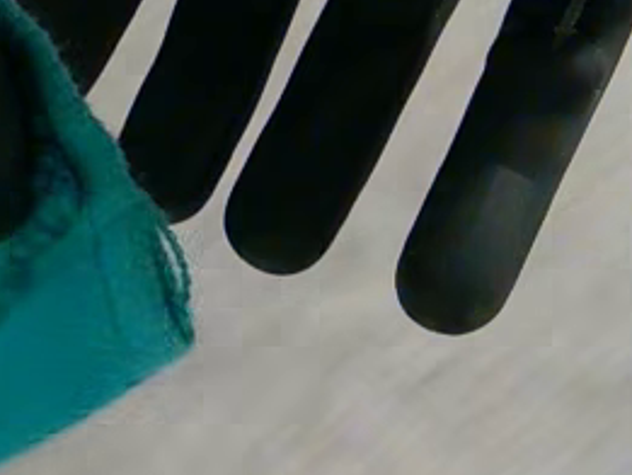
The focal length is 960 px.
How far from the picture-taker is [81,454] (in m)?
0.41

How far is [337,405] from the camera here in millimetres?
427

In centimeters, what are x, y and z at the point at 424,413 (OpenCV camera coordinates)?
(4.7, 7.8, 43.1)

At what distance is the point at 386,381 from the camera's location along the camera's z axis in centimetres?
42.9

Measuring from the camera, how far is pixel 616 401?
43.9 cm

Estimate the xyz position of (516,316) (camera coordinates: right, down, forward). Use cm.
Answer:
(8.6, 3.5, 43.4)

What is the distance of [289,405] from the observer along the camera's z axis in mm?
425

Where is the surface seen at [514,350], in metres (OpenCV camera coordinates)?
(0.085, 0.050, 0.434)

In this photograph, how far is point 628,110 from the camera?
435mm

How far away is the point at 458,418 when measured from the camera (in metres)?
0.43

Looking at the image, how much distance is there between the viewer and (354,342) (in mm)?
427

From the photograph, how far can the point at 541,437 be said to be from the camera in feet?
1.43
